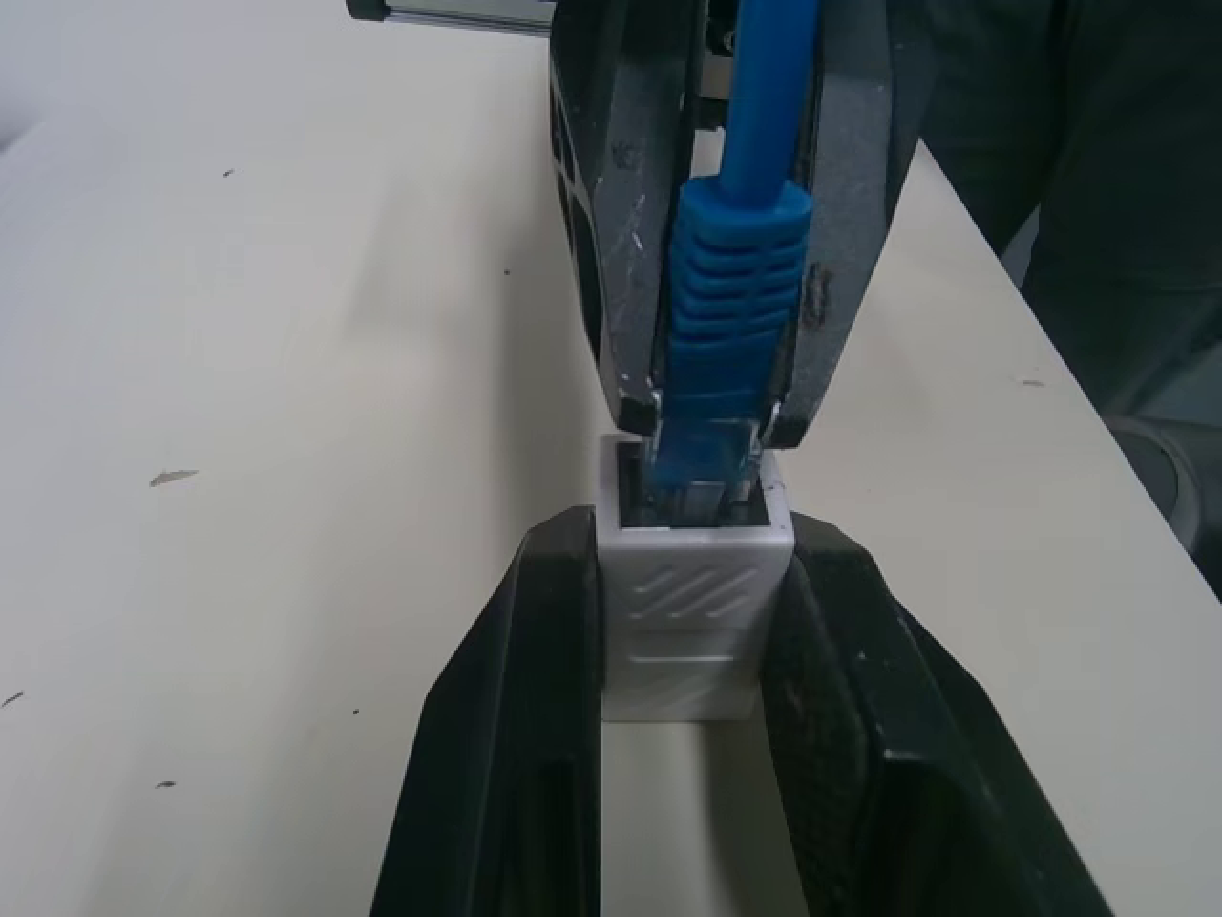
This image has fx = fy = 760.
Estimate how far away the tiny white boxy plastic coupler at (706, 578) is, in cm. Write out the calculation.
True size ≈ 1.9 cm
Edges: (602, 578), (781, 578)
Apparent size = 781 - 602 = 179 px
Distance from the camera = focal length × true size / apparent size = 760 × 1.9 / 179 = 8.1 cm
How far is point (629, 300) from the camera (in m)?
0.066
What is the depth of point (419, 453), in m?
0.121
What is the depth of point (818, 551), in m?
0.077
